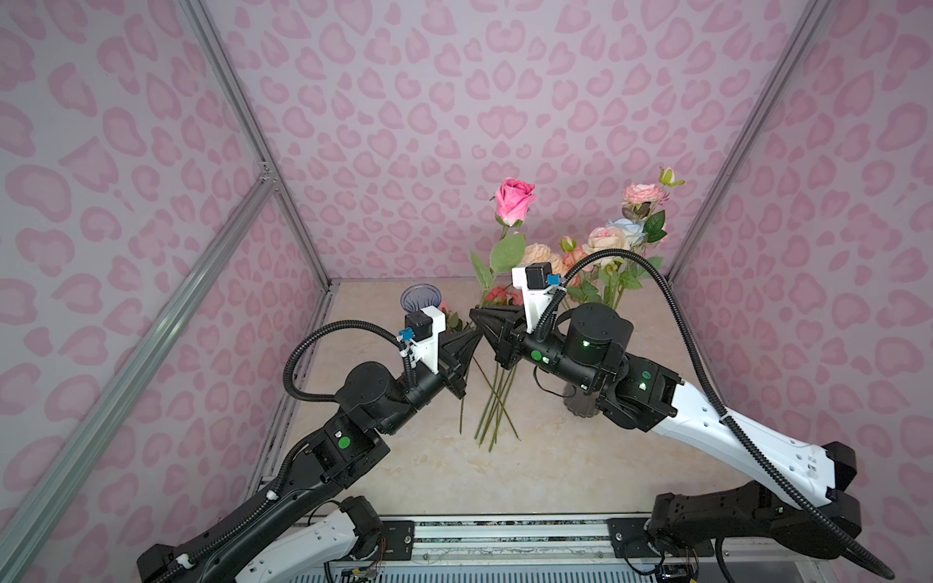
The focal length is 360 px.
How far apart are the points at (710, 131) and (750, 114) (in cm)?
8.5
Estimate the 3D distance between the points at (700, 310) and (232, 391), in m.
1.295
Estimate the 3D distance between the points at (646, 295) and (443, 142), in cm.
80.0
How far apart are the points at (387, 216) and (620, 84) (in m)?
0.694
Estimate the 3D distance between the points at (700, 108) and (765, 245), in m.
0.361
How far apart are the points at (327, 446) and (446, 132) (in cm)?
76.6
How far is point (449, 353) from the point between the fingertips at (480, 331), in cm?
8.0
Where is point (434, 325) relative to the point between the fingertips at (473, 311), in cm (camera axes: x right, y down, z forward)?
-5.1, 1.8, -8.0
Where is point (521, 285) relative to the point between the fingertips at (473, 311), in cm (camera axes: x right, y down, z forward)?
6.5, -3.5, -8.0
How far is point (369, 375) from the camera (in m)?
0.452
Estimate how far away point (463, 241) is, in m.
1.151
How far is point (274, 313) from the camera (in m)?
1.004
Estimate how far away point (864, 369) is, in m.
0.655
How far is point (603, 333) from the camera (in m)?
0.410
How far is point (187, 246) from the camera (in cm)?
70.0
